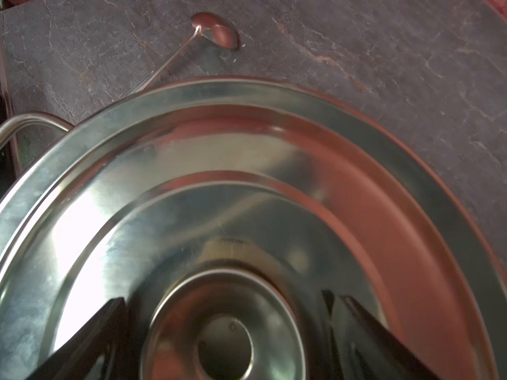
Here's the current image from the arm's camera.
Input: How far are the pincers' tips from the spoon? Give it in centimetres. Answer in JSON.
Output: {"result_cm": 34.0}
